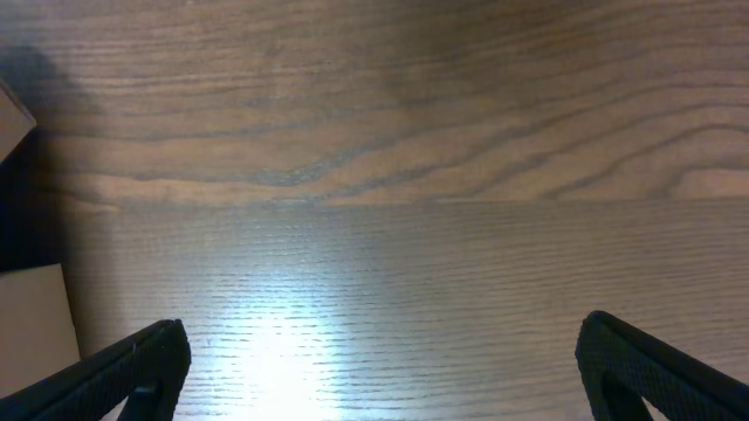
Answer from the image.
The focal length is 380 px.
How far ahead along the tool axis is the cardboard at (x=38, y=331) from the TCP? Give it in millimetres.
~108 millimetres

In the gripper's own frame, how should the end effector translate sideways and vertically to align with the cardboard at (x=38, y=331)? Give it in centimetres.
left: 20.8 centimetres, down: 9.6 centimetres

